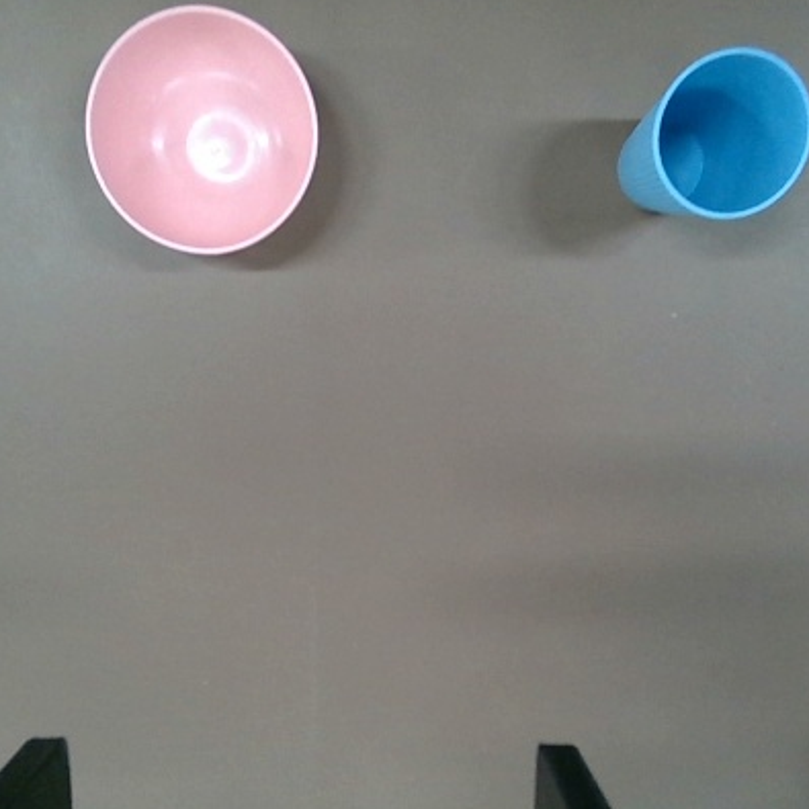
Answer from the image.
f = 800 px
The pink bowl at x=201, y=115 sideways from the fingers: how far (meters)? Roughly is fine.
That's 0.09 m to the left.

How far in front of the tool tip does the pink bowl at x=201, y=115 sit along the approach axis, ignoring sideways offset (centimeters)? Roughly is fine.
Roughly 36 cm ahead of the tips.

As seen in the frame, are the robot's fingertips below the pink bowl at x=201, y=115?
Yes.

